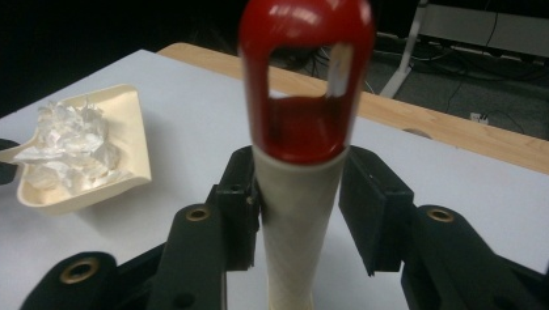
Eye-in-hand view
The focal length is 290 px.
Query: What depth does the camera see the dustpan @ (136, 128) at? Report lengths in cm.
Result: ~30.1 cm
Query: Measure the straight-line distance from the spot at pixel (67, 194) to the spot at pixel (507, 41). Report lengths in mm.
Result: ~1784 mm
